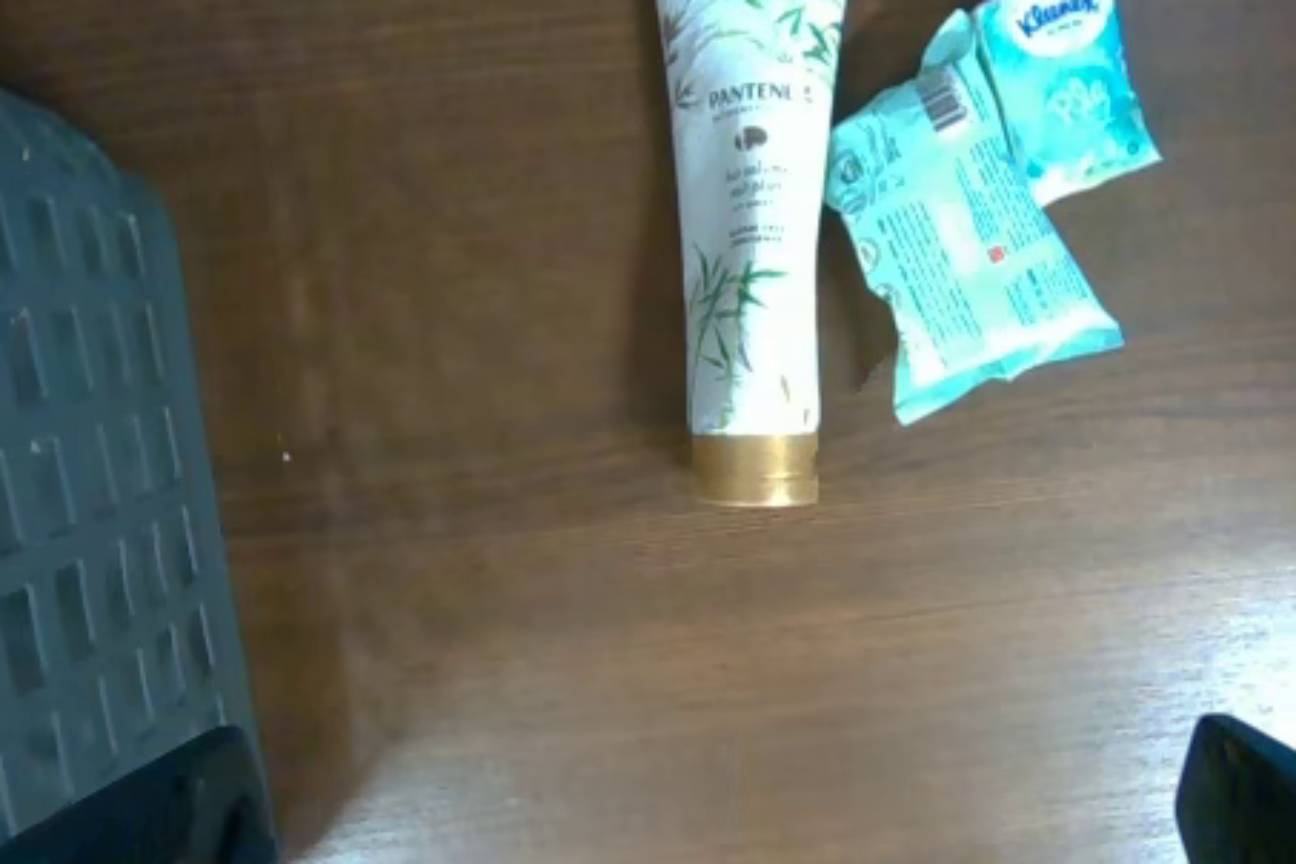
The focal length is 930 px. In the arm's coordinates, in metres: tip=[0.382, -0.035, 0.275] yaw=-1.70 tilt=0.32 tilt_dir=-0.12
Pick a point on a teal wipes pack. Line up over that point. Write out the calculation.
Teal wipes pack: pixel (971, 270)
Going straight down, the gripper lands at: (728, 450)
Offset right in the picture ≈ 0.084 m
Offset up in the picture ≈ 0.064 m
Picture right, in the arm's axes = (cos(yaw), sin(yaw)) = (cos(-1.70), sin(-1.70)) = (-0.129, -0.992)
Picture up, in the arm's axes = (-sin(yaw), cos(yaw)) = (0.992, -0.129)
Move = offset right × picture right + offset up × picture up = 0.084 × (-0.129, -0.992) + 0.064 × (0.992, -0.129) = (0.053, -0.092) m
Goal = tip + move = (0.382, -0.035) + (0.053, -0.092) = (0.435, -0.127) m
Length of the move = √(0.053² + (-0.092)²) = 0.106 m
Lined up to begin with (within 0.02 m)? 0.106 ≥ 0.02, so no
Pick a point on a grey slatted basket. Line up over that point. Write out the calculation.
Grey slatted basket: pixel (24, 619)
Going straight down, the gripper lands at: (728, 450)
Offset right in the picture ≈ -0.185 m
Offset up in the picture ≈ -0.034 m
Picture right, in the arm's axes = (cos(yaw), sin(yaw)) = (cos(-1.70), sin(-1.70)) = (-0.129, -0.992)
Picture up, in the arm's axes = (-sin(yaw), cos(yaw)) = (0.992, -0.129)
Move = offset right × picture right + offset up × picture up = -0.185 × (-0.129, -0.992) + (-0.034) × (0.992, -0.129) = (-0.010, 0.188) m
Goal = tip + move = (0.382, -0.035) + (-0.010, 0.188) = (0.372, 0.153) m
Length of the move = √((-0.010)² + 0.188²) = 0.188 m
Lined up to begin with (within 0.02 m)? 0.188 ≥ 0.02, so no
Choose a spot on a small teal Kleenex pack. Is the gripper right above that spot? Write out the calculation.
Small teal Kleenex pack: pixel (1054, 55)
Going straight down, the gripper lands at: (728, 450)
Offset right in the picture ≈ 0.111 m
Offset up in the picture ≈ 0.138 m
Picture right, in the arm's axes = (cos(yaw), sin(yaw)) = (cos(-1.70), sin(-1.70)) = (-0.129, -0.992)
Picture up, in the arm's axes = (-sin(yaw), cos(yaw)) = (0.992, -0.129)
Move = offset right × picture right + offset up × picture up = 0.111 × (-0.129, -0.992) + 0.138 × (0.992, -0.129) = (0.123, -0.128) m
Goal = tip + move = (0.382, -0.035) + (0.123, -0.128) = (0.505, -0.163) m
Length of the move = √(0.123² + (-0.128)²) = 0.178 m
Lined up (within 0.02 m)? 0.178 ≥ 0.02, so no
